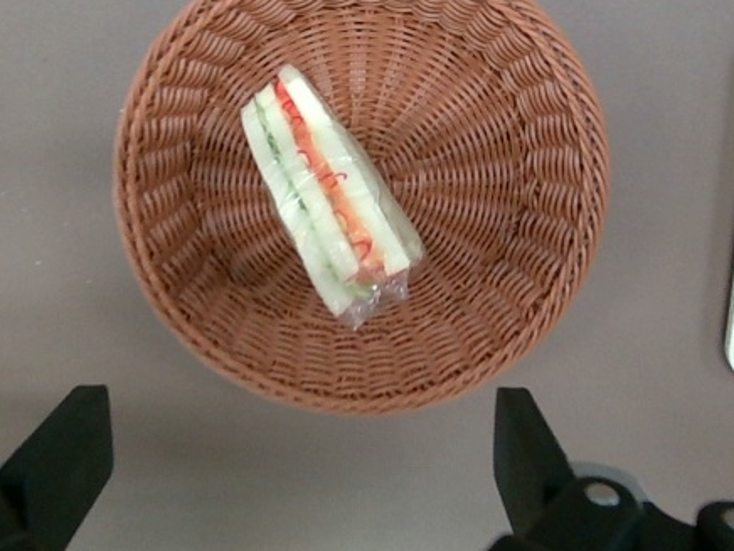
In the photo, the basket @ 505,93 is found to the right of the gripper.
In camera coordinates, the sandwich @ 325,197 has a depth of 344 mm.
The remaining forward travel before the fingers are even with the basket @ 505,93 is 266 mm.
